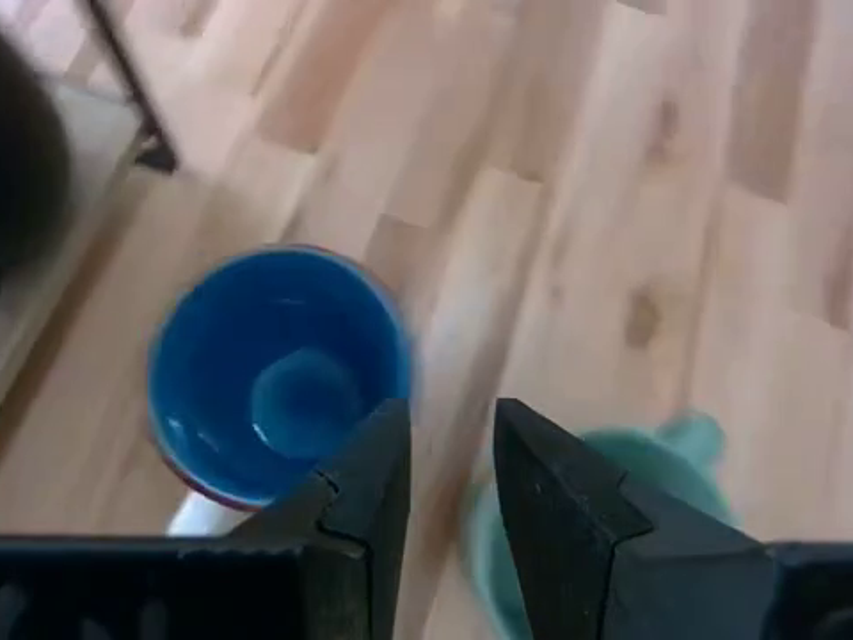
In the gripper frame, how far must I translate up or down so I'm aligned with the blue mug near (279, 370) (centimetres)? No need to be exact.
down by 6
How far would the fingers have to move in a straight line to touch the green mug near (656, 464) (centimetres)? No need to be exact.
13
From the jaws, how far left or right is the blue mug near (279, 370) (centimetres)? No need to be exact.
left by 7
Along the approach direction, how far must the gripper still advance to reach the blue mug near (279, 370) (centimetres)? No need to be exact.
16
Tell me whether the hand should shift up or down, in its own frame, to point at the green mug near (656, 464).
down
